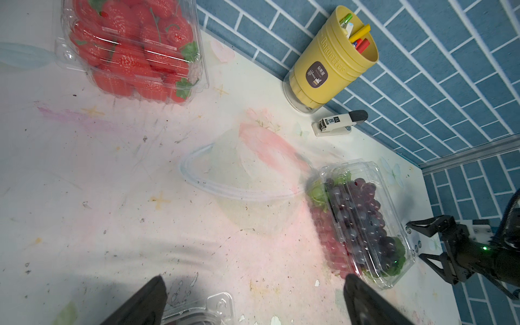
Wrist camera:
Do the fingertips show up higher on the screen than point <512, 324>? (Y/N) Y
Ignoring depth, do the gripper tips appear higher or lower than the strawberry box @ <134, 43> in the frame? lower
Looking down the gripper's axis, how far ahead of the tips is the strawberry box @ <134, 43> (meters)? ~0.198 m
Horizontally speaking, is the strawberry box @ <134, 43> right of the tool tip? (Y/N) N
